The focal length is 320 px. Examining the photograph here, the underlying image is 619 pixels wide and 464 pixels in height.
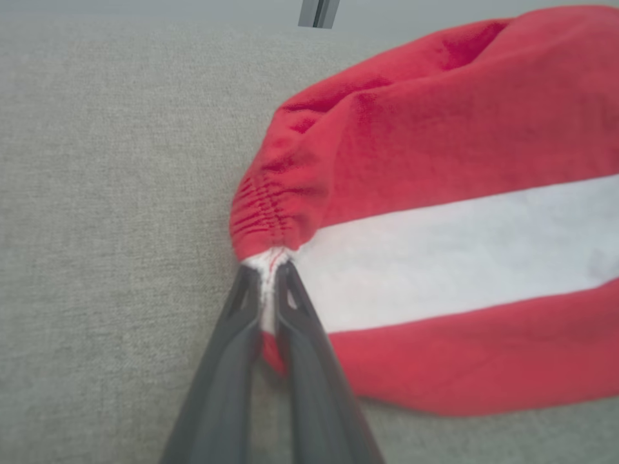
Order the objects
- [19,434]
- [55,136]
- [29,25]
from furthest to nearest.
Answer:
[29,25], [55,136], [19,434]

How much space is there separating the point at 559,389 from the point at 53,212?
7.44 inches

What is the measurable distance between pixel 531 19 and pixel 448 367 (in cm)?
13.5

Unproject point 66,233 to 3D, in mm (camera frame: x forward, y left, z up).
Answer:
(103, 86, 0)

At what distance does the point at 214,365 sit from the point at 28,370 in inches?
2.44

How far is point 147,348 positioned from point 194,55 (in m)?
0.196

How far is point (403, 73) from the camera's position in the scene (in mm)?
120

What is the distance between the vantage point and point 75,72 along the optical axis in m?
0.165

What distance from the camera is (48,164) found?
11.9 centimetres

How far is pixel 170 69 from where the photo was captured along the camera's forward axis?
186 millimetres

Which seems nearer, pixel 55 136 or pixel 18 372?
pixel 18 372

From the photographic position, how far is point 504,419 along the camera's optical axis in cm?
10.8

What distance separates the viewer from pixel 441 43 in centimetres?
12.8

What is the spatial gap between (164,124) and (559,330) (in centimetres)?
18.1

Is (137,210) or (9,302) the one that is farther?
(137,210)

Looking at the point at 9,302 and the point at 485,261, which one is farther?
the point at 485,261

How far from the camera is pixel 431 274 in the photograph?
0.112 m

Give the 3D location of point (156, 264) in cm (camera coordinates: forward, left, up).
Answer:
(10.4, 5.3, -1.1)

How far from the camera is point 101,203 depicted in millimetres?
114

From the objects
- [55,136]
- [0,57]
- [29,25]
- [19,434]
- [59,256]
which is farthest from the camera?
[29,25]

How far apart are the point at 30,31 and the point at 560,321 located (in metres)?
0.327

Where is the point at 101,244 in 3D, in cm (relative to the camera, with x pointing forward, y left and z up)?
(10.4, 7.3, -0.4)

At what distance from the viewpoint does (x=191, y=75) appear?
0.186 metres
